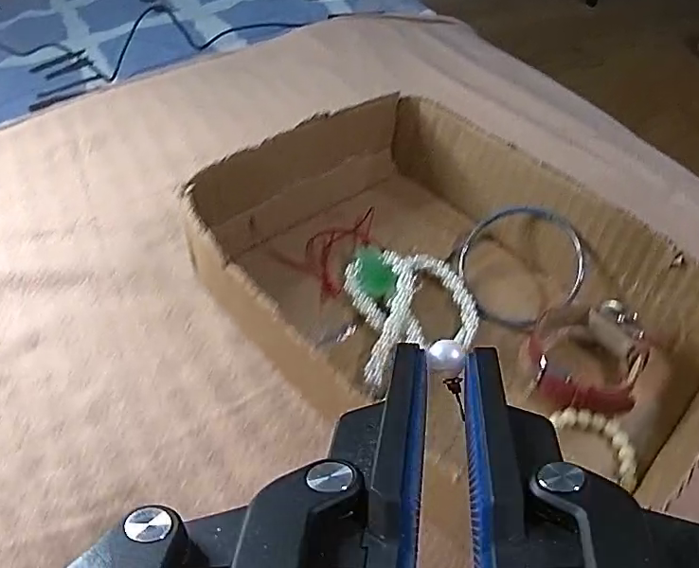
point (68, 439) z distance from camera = 25.5 centimetres.
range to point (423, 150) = 36.8 centimetres.
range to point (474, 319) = 30.0 centimetres.
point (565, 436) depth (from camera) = 25.4 centimetres.
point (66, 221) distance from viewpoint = 35.1 centimetres.
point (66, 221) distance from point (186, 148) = 10.5 centimetres.
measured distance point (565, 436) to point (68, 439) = 23.6 centimetres.
